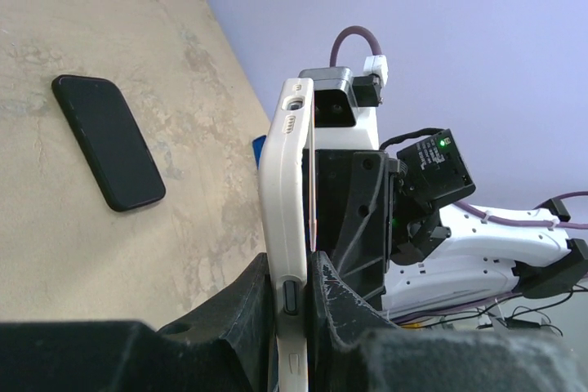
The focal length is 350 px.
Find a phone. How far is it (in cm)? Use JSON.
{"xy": [89, 97], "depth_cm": 37.2}
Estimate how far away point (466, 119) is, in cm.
68.3
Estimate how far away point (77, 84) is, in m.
0.364
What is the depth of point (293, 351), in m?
0.117
